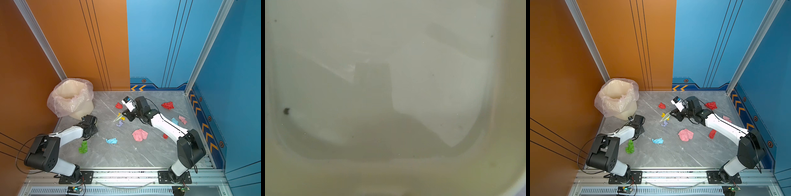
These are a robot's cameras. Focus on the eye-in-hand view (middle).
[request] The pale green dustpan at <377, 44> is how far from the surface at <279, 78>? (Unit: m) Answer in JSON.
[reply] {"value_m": 0.047}
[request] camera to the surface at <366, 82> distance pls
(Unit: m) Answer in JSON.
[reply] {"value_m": 0.097}
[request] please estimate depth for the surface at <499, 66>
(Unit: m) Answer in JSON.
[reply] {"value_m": 0.102}
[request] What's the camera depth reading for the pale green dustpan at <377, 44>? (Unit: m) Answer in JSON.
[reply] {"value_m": 0.097}
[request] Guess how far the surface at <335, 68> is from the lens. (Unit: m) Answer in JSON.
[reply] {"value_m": 0.095}
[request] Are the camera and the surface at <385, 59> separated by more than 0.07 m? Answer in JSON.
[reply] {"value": true}
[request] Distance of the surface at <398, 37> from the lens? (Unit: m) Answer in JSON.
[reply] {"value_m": 0.098}
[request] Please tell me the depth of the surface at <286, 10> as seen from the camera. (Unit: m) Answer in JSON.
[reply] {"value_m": 0.092}
